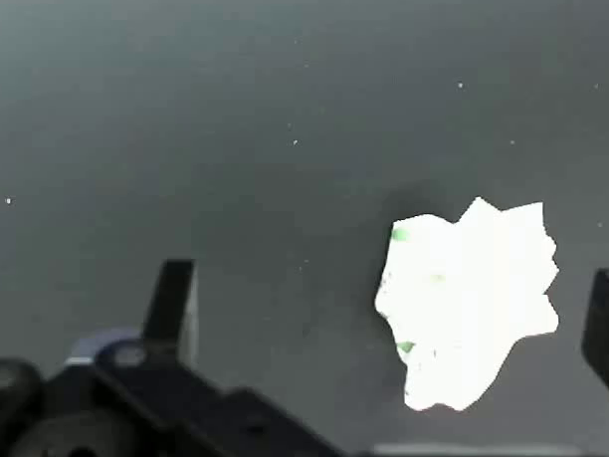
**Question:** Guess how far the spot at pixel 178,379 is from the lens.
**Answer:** about 11.1 cm

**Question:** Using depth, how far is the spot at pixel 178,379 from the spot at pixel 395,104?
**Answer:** about 42.3 cm

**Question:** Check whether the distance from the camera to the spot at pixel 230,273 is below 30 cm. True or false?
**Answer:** false

